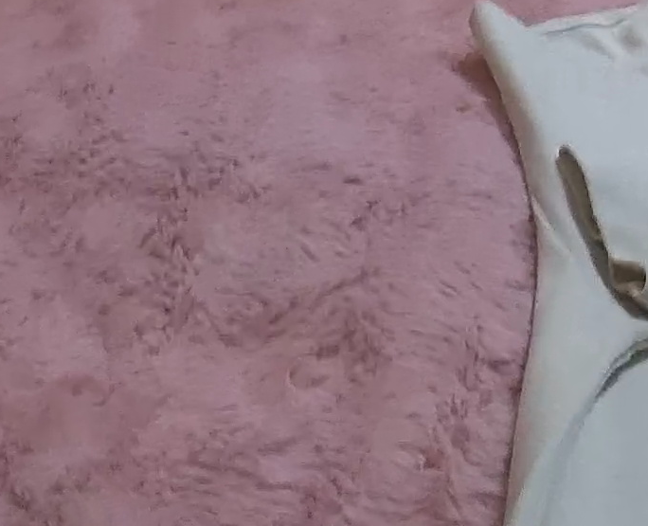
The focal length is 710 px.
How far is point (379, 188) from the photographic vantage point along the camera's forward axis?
0.30 metres

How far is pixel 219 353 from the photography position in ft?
0.81

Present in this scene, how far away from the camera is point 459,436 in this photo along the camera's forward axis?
0.722 ft

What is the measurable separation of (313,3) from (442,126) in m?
0.17

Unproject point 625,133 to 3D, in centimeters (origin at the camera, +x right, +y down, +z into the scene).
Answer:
(14.5, -6.7, 31.7)

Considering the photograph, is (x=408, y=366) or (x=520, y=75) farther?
(x=520, y=75)

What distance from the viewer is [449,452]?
8.51 inches

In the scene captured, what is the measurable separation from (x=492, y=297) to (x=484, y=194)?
0.190 ft

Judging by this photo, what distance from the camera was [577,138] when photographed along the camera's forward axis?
1.008 feet

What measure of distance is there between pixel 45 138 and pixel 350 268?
186 mm

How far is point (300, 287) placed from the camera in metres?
0.27

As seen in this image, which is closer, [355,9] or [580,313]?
[580,313]

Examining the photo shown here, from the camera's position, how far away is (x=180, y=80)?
0.38 m

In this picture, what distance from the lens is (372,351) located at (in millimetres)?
245

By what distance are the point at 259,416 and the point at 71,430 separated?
0.206 ft

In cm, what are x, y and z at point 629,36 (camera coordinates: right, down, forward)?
(18.8, -14.5, 39.4)

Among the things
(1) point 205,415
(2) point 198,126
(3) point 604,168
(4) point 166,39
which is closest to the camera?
(1) point 205,415

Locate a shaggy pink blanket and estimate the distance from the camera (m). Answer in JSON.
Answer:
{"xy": [45, 231], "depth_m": 0.300}
